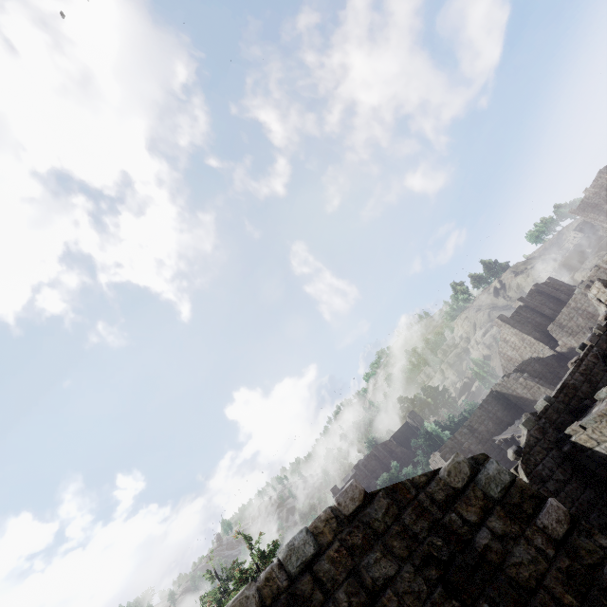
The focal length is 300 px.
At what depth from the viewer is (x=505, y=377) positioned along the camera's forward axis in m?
30.6

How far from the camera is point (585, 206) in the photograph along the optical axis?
2859 inches

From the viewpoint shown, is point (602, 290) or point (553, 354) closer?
point (602, 290)

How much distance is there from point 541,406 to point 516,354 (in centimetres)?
3311

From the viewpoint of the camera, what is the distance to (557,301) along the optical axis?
135ft

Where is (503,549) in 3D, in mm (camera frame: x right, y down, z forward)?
(3256, 4014, 4949)

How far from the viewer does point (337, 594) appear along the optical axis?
4.85 m

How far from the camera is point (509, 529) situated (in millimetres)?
5102

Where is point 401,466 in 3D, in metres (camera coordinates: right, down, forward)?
(15.71, 26.03, 48.56)

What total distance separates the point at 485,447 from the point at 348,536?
1219 inches

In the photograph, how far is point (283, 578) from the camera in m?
5.06

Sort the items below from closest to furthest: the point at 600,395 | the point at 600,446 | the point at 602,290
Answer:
1. the point at 600,446
2. the point at 600,395
3. the point at 602,290

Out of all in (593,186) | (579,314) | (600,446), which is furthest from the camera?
(593,186)

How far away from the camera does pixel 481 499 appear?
5.42 metres

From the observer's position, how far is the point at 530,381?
28.7 m

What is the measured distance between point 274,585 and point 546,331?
4512 centimetres

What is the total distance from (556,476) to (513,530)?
7932mm

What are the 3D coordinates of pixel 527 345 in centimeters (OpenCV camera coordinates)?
(2822, 531, 3819)

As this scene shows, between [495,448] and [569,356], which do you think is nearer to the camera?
[495,448]

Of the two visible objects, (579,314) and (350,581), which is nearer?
(350,581)

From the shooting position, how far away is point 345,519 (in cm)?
548

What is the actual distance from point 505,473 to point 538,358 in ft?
125

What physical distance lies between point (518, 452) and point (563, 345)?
31410mm
